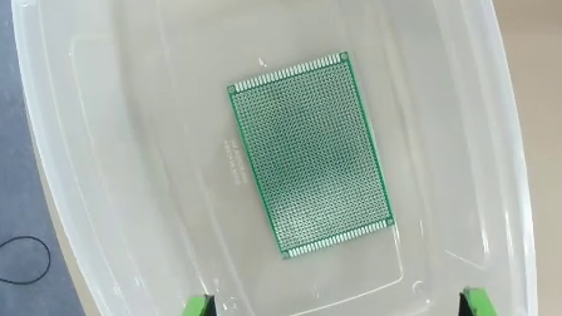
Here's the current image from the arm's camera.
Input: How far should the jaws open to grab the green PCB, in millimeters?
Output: The green PCB: about 79 millimeters.
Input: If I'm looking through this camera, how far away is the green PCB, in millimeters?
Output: Its depth is about 287 millimeters.
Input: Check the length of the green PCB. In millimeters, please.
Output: Roughly 119 millimeters.
